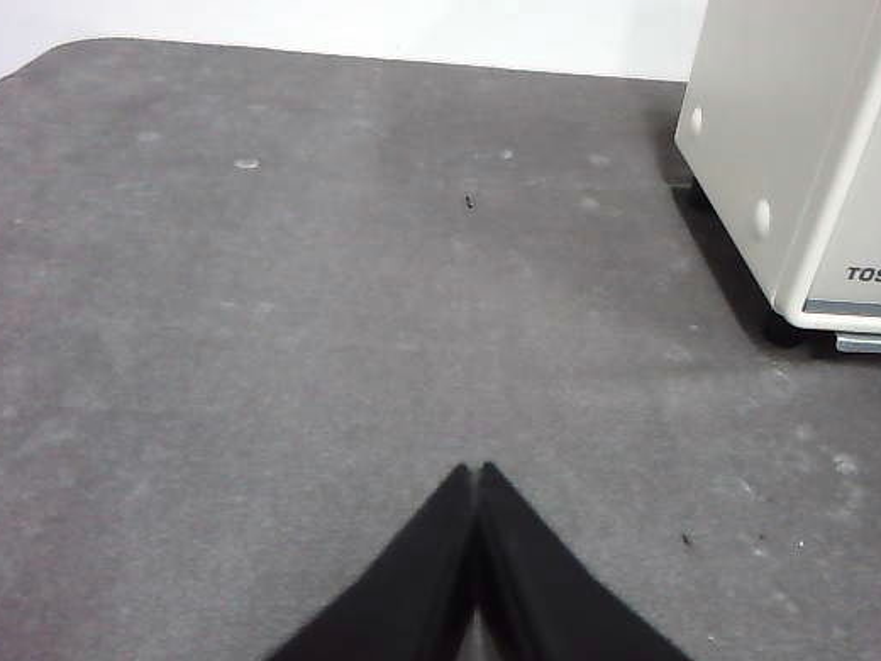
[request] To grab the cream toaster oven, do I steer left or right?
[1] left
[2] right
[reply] 2
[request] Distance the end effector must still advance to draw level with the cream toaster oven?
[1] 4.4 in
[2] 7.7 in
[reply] 2
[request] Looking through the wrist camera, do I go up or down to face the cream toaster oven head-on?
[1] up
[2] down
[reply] 1
